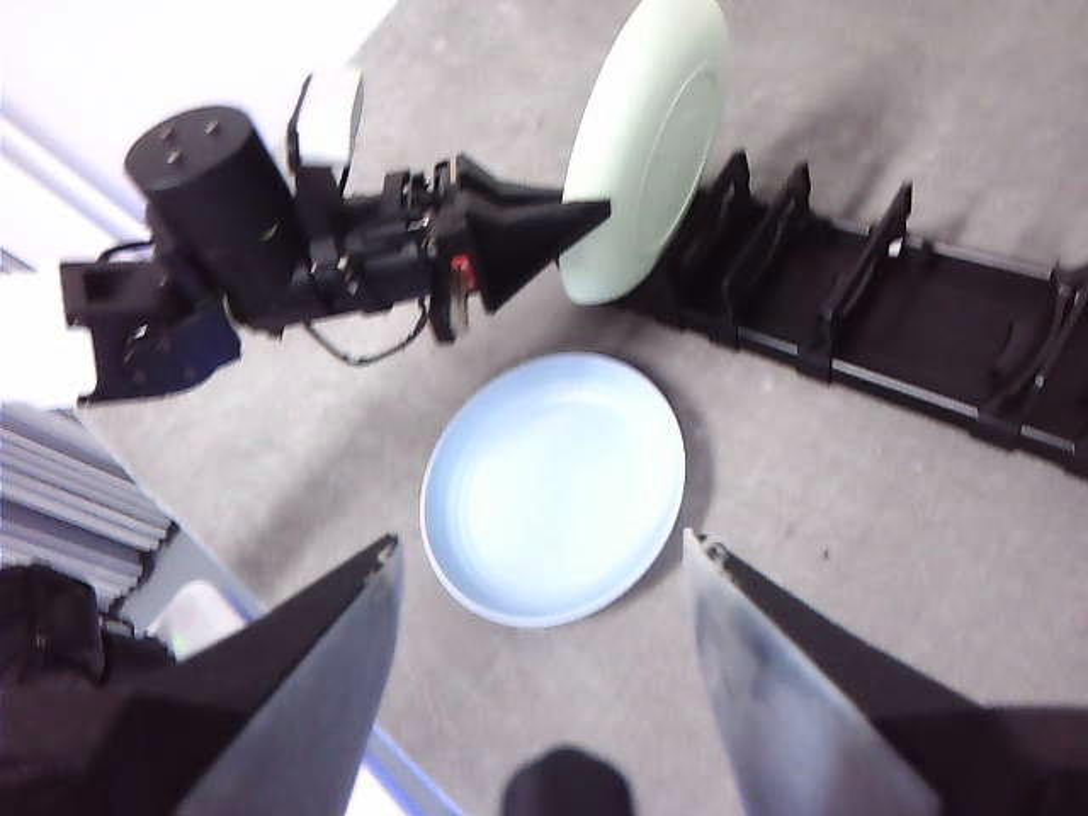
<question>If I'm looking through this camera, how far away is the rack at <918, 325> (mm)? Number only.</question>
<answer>494</answer>
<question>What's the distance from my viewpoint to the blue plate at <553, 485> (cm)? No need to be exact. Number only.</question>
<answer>55</answer>
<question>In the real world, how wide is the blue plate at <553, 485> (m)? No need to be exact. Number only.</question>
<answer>0.20</answer>
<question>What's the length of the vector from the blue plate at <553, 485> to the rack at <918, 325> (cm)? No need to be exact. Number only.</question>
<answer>27</answer>
